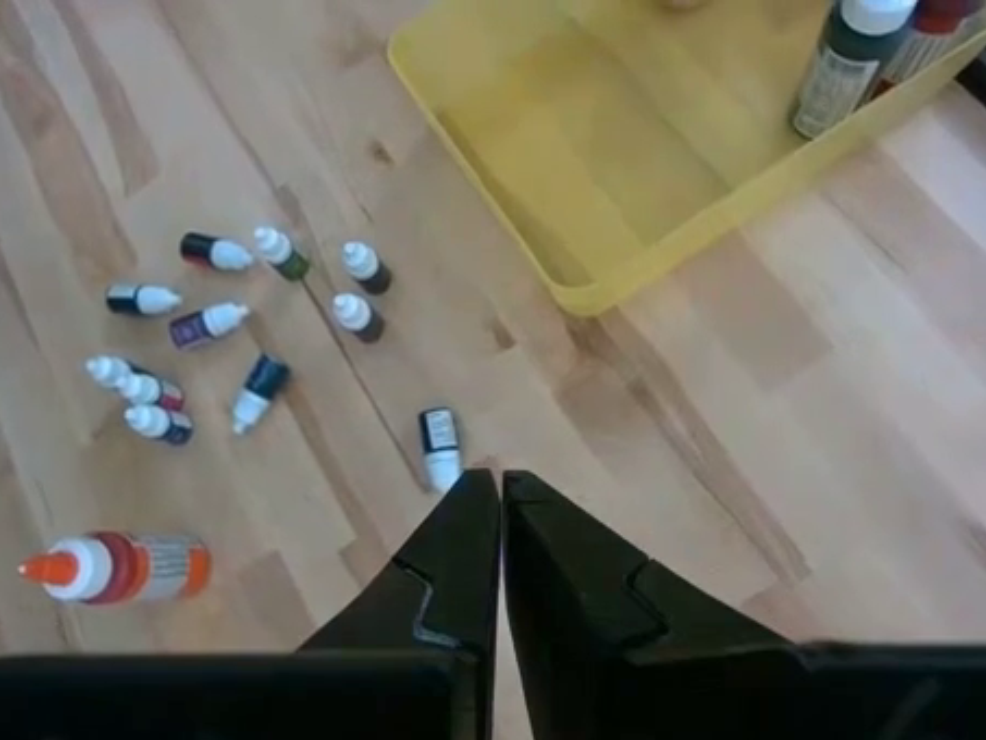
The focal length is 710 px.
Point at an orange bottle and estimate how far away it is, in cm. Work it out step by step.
Location: (105, 566)
Endpoints: (115, 534), (115, 601)
Span in pixels = 601 - 534 = 67 px
Real span ≈ 3.1 cm
Depth = focal length * real span / span in pixels = 710 * 3.1 / 67 = 32.9 cm
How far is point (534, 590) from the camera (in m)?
0.087
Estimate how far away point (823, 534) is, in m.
0.338
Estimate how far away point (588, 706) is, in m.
0.069
